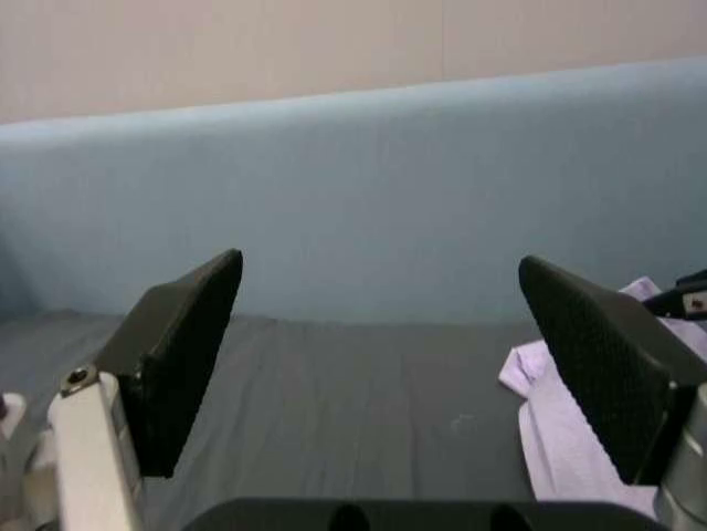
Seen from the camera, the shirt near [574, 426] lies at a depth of 390mm.
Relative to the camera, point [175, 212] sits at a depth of 856mm.
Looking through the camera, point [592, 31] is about 730mm away.
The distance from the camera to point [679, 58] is 717mm.
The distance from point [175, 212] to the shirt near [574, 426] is 845mm.
